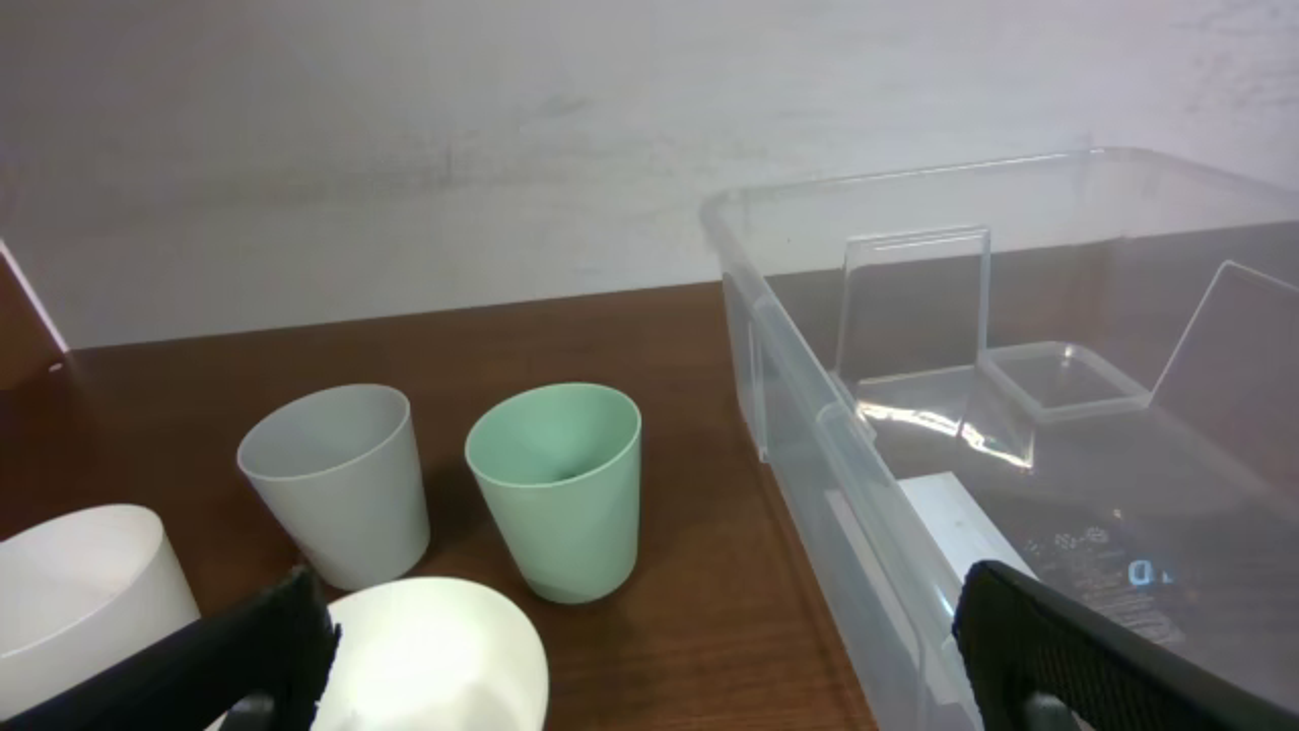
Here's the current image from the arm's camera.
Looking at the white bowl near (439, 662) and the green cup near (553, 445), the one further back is the green cup.
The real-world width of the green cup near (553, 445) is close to 6.6 cm.
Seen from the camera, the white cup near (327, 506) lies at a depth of 29.0 cm.
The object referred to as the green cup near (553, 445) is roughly 10.0 cm long.
